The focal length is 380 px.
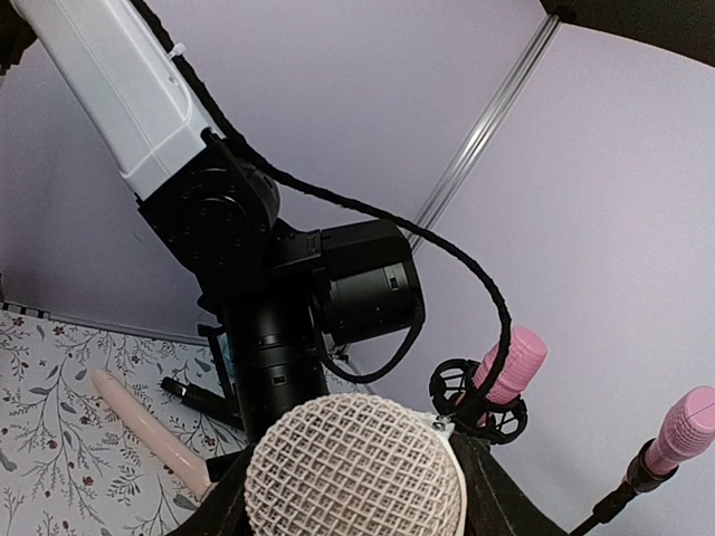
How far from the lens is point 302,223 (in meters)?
0.669

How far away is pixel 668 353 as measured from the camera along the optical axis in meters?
0.441

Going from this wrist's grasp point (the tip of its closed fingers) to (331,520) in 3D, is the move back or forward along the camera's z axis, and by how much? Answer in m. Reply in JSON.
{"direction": "back", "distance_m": 0.033}

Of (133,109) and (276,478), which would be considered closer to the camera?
(276,478)

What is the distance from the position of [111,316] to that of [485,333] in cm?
66.9

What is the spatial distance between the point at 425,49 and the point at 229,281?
1.928 feet

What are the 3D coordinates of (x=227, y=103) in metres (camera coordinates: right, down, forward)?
(-0.185, -0.229, 0.482)

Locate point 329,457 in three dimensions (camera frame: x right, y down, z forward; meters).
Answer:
(-0.006, 0.038, 0.068)

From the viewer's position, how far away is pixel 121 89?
0.156 metres

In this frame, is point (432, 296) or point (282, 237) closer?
point (282, 237)

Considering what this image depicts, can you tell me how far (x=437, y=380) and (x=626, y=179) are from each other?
525mm

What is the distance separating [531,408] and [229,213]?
0.600m

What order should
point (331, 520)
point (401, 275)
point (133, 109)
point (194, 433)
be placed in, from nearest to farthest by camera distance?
point (331, 520)
point (133, 109)
point (401, 275)
point (194, 433)

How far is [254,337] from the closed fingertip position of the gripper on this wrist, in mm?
131

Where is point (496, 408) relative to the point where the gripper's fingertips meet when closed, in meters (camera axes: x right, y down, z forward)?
(0.112, 0.065, 0.192)

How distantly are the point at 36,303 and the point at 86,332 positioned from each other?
0.423 ft

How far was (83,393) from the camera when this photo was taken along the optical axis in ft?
1.205

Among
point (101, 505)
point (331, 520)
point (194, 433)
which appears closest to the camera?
point (331, 520)

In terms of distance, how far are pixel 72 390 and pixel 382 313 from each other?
1.351 feet

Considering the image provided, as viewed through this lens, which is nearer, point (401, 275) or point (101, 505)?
point (401, 275)

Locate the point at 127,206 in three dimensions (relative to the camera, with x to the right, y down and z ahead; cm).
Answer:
(-33.8, -8.7, 48.3)

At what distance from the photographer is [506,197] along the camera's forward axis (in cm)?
70.6

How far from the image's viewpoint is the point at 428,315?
0.769 metres

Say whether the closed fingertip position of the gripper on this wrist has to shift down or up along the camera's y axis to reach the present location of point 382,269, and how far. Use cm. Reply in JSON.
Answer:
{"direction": "up", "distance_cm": 5.0}

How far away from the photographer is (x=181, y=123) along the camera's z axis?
16.4 cm

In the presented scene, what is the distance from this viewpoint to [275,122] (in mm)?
538

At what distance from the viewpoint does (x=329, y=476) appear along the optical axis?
66 mm
